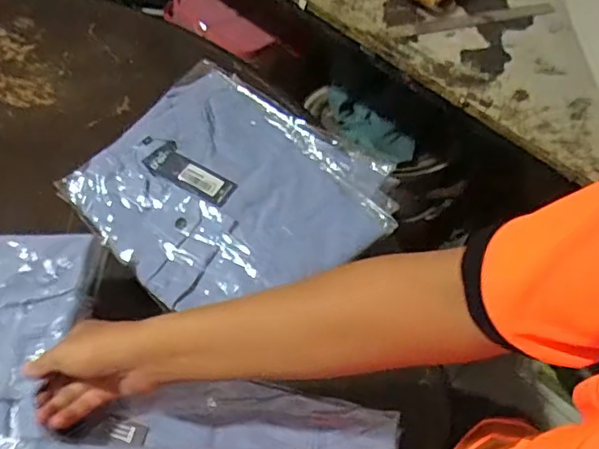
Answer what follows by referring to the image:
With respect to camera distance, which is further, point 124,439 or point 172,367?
point 124,439

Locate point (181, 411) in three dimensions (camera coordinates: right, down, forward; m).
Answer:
(-0.114, 0.180, 0.549)

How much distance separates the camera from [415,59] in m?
0.861

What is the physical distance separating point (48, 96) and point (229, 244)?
399mm

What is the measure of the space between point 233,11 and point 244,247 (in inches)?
34.45

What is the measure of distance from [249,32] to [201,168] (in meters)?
0.757

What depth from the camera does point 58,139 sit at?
782mm

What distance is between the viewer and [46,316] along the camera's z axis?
0.531 metres

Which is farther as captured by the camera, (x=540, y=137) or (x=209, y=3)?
(x=209, y=3)

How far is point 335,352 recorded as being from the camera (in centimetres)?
42.3

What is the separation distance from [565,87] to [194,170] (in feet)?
1.796

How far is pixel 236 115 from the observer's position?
753mm

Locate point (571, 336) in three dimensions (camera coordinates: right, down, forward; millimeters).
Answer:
(148, 61, 327)

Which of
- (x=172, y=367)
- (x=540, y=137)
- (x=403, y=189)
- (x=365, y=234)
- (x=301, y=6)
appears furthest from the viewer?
(x=403, y=189)

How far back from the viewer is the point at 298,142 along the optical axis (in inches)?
29.71

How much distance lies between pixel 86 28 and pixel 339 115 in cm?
64.3

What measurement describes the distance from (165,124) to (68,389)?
1.192ft

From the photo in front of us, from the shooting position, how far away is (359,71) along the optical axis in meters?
1.337

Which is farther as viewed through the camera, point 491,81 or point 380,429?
point 491,81

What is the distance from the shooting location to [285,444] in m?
0.545

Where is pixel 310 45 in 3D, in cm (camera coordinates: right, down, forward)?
(2.4, -40.0, 129.7)

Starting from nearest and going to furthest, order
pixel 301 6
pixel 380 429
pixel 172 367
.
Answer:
pixel 172 367, pixel 380 429, pixel 301 6

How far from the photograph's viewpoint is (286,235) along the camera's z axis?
0.662m
